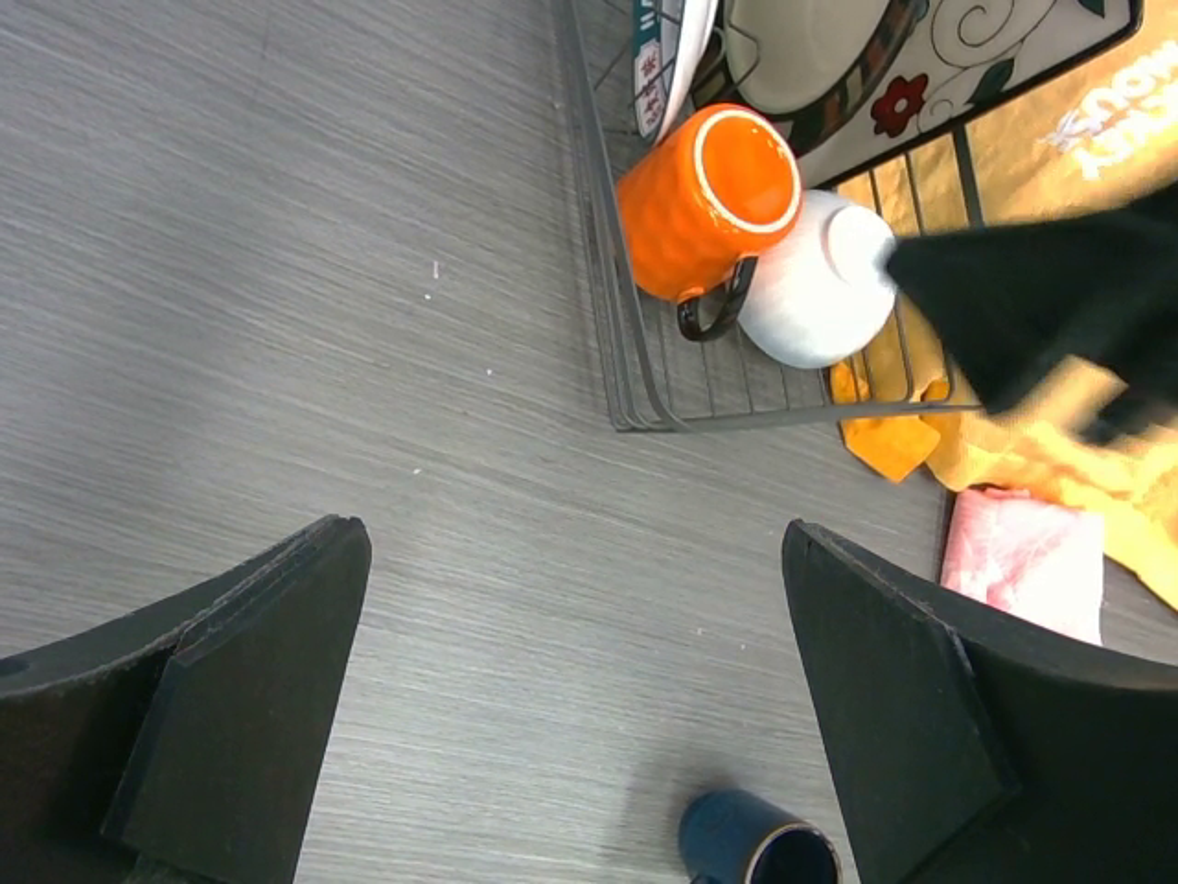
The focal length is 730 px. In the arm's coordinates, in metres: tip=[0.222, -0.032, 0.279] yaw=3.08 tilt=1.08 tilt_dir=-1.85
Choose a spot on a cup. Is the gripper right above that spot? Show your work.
Cup: pixel (739, 838)
Spot straight below the gripper: (393, 553)
Gap right in the image ≈ 0.179 m
Gap up in the image ≈ -0.152 m
Image right, in the arm's axes = (cos(yaw), sin(yaw)) = (cos(3.08), sin(3.08)) = (-0.998, 0.062)
Image up, in the arm's axes = (-sin(yaw), cos(yaw)) = (-0.062, -0.998)
Move = gap right × image right + gap up × image up = 0.179 × (-0.998, 0.062) + (-0.152) × (-0.062, -0.998) = (-0.169, 0.163) m
New position = tip + move = (0.222, -0.032) + (-0.169, 0.163) = (0.053, 0.131) m
Length of the move = √((-0.169)² + 0.163²) = 0.235 m
Lined up (within 0.02 m)? 0.235 ≥ 0.02, so no
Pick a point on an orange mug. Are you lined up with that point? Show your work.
Orange mug: pixel (713, 197)
Spot straight below the gripper: (393, 553)
Gap right in the image ≈ 0.136 m
Gap up in the image ≈ 0.180 m
Image right, in the arm's axes = (cos(yaw), sin(yaw)) = (cos(3.08), sin(3.08)) = (-0.998, 0.062)
Image up, in the arm's axes = (-sin(yaw), cos(yaw)) = (-0.062, -0.998)
Move = gap right × image right + gap up × image up = 0.136 × (-0.998, 0.062) + 0.180 × (-0.062, -0.998) = (-0.147, -0.171) m
New position = tip + move = (0.222, -0.032) + (-0.147, -0.171) = (0.075, -0.203) m
Length of the move = √((-0.147)² + (-0.171)²) = 0.225 m
Lined up (within 0.02 m)? 0.225 ≥ 0.02, so no
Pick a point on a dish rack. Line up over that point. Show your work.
Dish rack: pixel (726, 391)
Spot straight below the gripper: (393, 553)
Gap right in the image ≈ 0.215 m
Gap up in the image ≈ 0.109 m
Image right, in the arm's axes = (cos(yaw), sin(yaw)) = (cos(3.08), sin(3.08)) = (-0.998, 0.062)
Image up, in the arm's axes = (-sin(yaw), cos(yaw)) = (-0.062, -0.998)
Move = gap right × image right + gap up × image up = 0.215 × (-0.998, 0.062) + 0.109 × (-0.062, -0.998) = (-0.221, -0.095) m
New position = tip + move = (0.222, -0.032) + (-0.221, -0.095) = (0.001, -0.127) m
Length of the move = √((-0.221)² + (-0.095)²) = 0.241 m
Lined up before moving (within 0.02 m)? 0.241 ≥ 0.02, so no
